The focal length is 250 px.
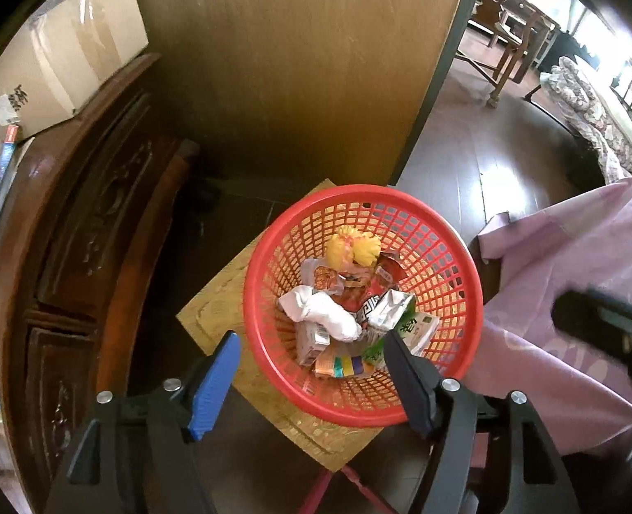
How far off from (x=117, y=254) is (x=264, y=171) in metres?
0.39

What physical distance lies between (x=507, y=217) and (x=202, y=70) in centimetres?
87.8

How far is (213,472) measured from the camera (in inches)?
15.59

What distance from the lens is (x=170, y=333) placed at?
503 mm

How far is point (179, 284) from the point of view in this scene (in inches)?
21.37

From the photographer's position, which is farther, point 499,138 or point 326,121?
point 499,138

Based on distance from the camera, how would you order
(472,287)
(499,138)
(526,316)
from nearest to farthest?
(472,287), (526,316), (499,138)

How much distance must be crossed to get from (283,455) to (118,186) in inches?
23.47

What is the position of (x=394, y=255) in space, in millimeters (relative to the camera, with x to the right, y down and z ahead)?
(88, -2, 275)

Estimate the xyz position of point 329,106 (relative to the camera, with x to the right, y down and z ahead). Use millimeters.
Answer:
(23, -250, 365)

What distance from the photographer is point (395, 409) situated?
173 millimetres

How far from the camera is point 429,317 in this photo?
23.6cm

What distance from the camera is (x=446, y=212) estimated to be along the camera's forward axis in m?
0.64

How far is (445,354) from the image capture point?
0.21 m

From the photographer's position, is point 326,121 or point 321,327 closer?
point 321,327

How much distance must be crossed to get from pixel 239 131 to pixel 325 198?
0.34m

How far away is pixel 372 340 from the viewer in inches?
9.90
